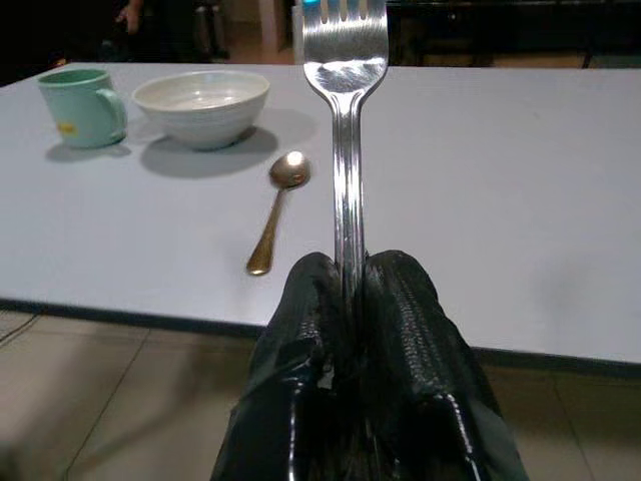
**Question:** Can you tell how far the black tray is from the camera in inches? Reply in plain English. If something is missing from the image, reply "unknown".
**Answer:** unknown

**Question:** Locate a fork and estimate the distance from the camera (inches). If something is missing from the image, reply "unknown".
**Answer:** column 343, row 120, 4.5 in

